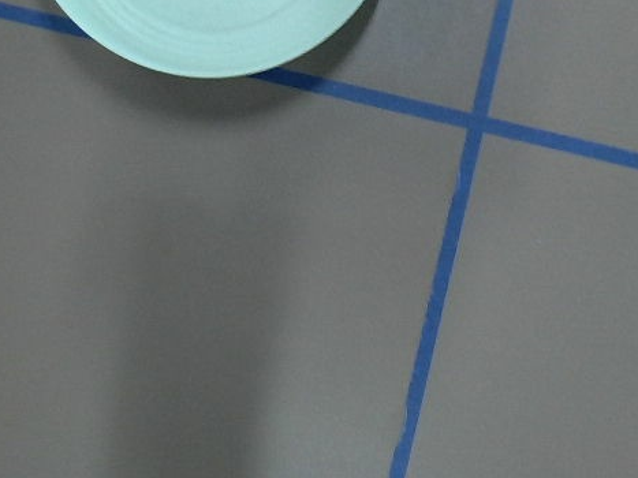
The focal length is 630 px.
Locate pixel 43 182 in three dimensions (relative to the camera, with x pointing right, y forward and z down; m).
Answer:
(-0.177, 0.403, -0.036)

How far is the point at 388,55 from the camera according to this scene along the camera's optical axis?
407mm

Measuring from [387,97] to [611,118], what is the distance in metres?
0.14

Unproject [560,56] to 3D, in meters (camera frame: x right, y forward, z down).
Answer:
(0.154, 0.408, -0.116)

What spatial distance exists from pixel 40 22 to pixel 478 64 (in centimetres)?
28.2

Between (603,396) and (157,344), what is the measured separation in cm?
28.5

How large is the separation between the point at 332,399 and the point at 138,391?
0.12 meters

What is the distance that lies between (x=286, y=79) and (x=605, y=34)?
20.6 centimetres

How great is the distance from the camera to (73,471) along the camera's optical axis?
0.40m

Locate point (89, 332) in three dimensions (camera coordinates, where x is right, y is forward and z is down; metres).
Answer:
(-0.147, 0.399, 0.060)

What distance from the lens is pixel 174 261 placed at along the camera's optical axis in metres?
0.40

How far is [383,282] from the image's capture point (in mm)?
402

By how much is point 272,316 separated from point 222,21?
0.19 metres

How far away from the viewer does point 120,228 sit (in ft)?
1.32

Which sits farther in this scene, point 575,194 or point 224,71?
point 575,194

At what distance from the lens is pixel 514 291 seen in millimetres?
402

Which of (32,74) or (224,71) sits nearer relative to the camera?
(224,71)

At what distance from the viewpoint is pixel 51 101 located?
0.41m

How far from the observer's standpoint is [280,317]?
1.313 ft

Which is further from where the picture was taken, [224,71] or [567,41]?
[567,41]

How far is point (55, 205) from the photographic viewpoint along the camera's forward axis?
40.2cm
